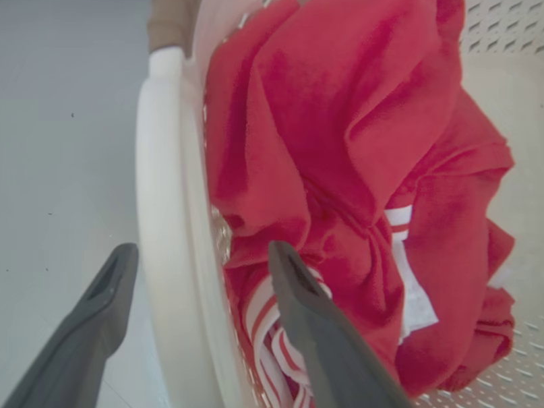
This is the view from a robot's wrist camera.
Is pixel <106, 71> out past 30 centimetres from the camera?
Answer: no
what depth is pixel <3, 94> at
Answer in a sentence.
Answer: In camera coordinates, pixel <3, 94> has a depth of 21.9 centimetres.
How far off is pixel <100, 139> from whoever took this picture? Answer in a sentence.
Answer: Seen from the camera, pixel <100, 139> lies at a depth of 23.0 centimetres.
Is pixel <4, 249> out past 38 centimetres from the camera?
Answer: no
